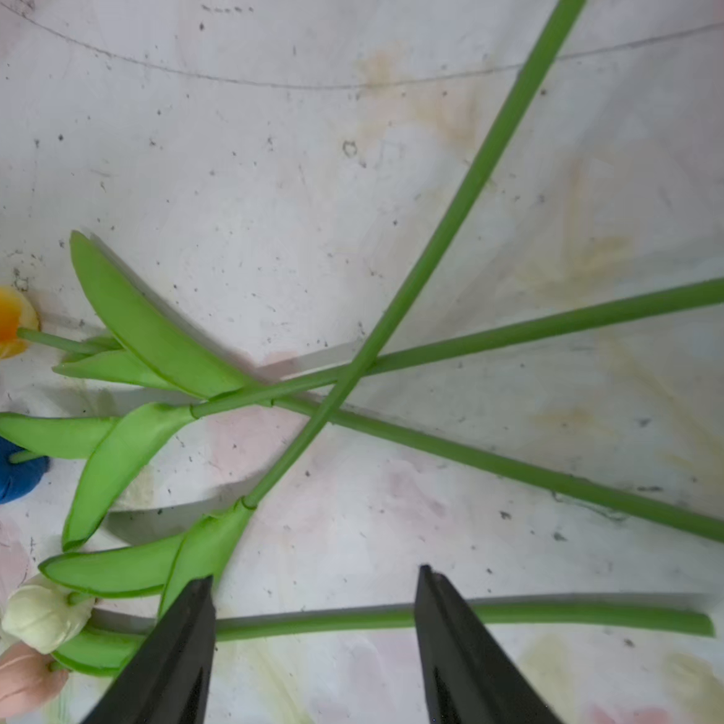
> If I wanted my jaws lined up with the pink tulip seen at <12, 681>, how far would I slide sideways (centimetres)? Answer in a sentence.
The side-to-side move that centers the gripper on the pink tulip seen at <12, 681> is 15.9 cm left.
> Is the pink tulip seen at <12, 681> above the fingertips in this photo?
No.
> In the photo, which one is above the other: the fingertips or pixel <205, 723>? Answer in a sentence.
In the photo, the fingertips are above pixel <205, 723>.
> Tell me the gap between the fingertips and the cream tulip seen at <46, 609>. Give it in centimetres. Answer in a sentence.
Measured from the fingertips, the cream tulip seen at <46, 609> is 17.5 cm away.
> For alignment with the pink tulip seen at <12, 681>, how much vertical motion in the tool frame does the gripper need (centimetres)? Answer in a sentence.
To line the gripper up with the pink tulip seen at <12, 681> in its own frame, it must move 15.0 cm down.
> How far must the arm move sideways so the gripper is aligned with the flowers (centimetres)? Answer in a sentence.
The sideways correction needed to align the end effector with the flowers is 5.6 cm left.
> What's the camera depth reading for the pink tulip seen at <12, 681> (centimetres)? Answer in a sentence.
The z-distance from the camera to the pink tulip seen at <12, 681> is 21.9 cm.
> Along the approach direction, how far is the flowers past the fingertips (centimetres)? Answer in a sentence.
Along where the gripper points, the separation between its tips and the flowers is 7.7 cm.
